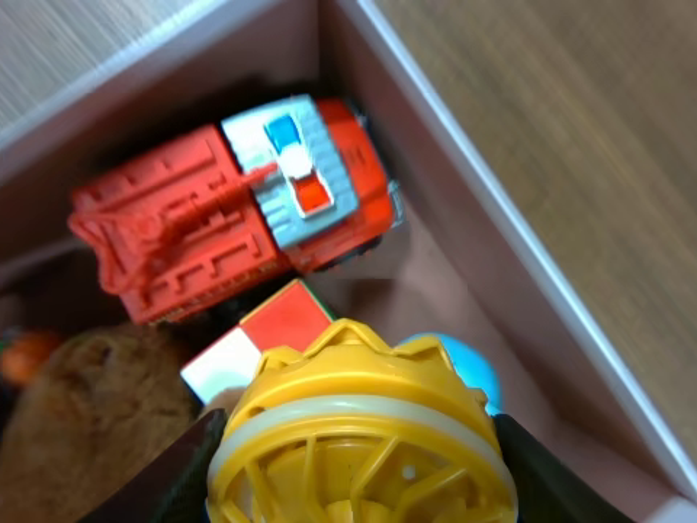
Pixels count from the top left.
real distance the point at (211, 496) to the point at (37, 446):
9 centimetres.
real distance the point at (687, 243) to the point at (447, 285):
12 centimetres.
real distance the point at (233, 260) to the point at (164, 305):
2 centimetres.
